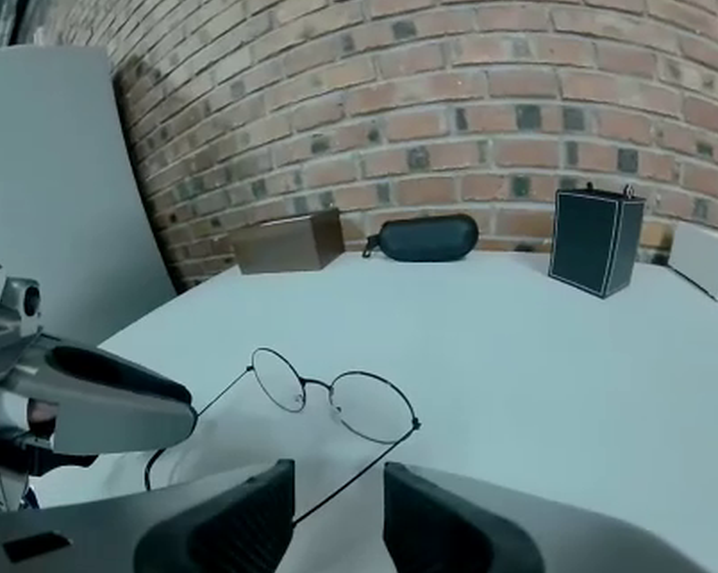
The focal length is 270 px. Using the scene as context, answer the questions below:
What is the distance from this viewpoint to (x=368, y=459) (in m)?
0.144

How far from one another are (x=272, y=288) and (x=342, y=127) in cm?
33.3

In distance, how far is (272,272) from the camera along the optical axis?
0.527 metres

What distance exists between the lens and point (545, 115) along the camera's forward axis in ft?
1.234

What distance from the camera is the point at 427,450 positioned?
14.5 cm

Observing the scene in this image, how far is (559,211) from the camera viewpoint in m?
0.304

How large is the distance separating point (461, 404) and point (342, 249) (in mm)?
453

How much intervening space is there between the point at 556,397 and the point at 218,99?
79.2 centimetres

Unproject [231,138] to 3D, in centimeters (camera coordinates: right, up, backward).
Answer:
(-29.0, 35.7, -57.1)

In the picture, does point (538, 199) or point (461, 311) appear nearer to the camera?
point (461, 311)

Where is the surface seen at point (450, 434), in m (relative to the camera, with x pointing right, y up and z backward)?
(0.061, -0.093, -0.153)

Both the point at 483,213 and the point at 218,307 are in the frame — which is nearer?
the point at 218,307

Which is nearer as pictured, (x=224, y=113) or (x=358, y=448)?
(x=358, y=448)

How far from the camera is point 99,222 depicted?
1.748 feet

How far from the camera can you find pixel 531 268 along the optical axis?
38.3 centimetres

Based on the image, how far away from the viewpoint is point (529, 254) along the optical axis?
444mm

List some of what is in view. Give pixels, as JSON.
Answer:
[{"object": "thin black wire-framed round glasses", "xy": [334, 390]}]

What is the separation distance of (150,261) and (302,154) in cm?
55.0
